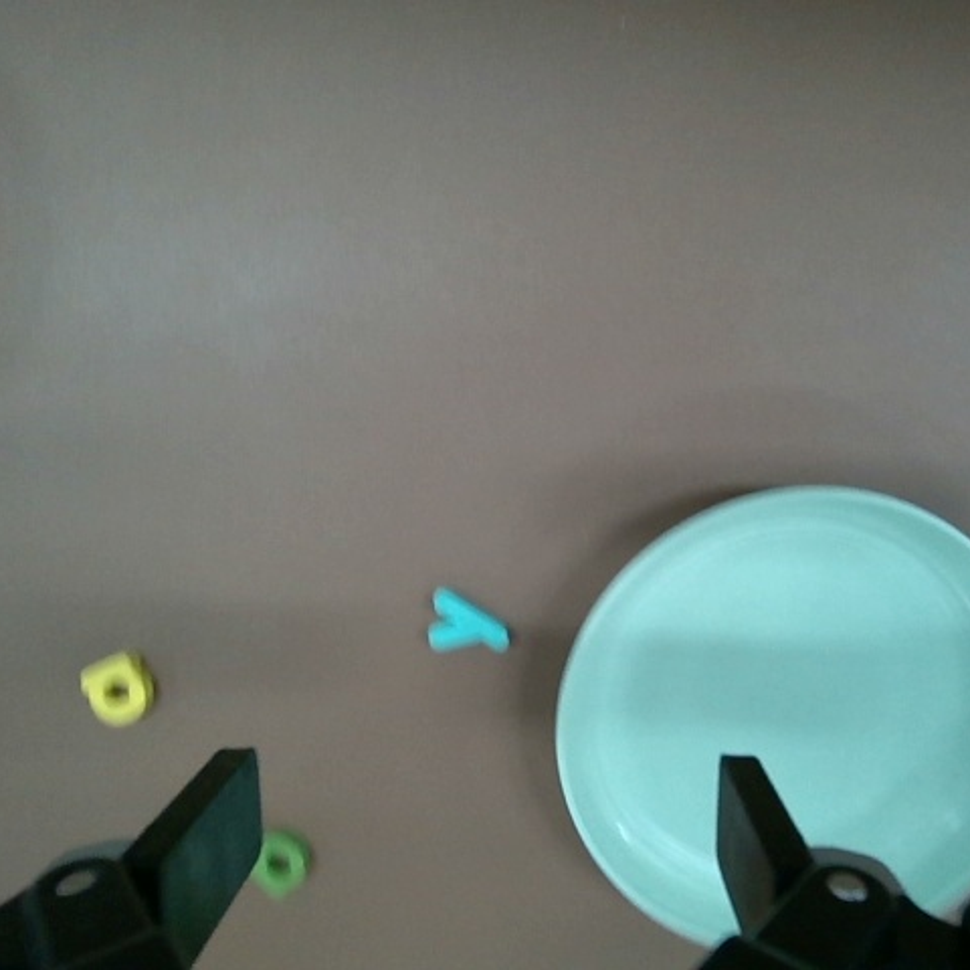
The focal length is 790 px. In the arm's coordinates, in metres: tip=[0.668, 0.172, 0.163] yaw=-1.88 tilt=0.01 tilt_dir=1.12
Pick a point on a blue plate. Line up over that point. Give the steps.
Blue plate: pixel (831, 635)
Going straight down, the gripper lands at: (522, 585)
Error right in the image: about 0.129 m
Error up in the image: about -0.022 m
Image right, in the arm's axes = (cos(yaw), sin(yaw)) = (cos(-1.88), sin(-1.88)) = (-0.304, -0.953)
Image up, in the arm's axes = (-sin(yaw), cos(yaw)) = (0.953, -0.304)
Move = error right * image right + error up * image up = 0.129 * (-0.304, -0.953) + (-0.022) * (0.953, -0.304) = (-0.060, -0.116) m
Goal = tip + move = (0.668, 0.172) + (-0.060, -0.116) = (0.608, 0.056) m
Length of the move = sqrt((-0.060)^2 + (-0.116)^2) = 0.131 m
Lined up already (within 0.02 m)? 0.131 >= 0.02, so no
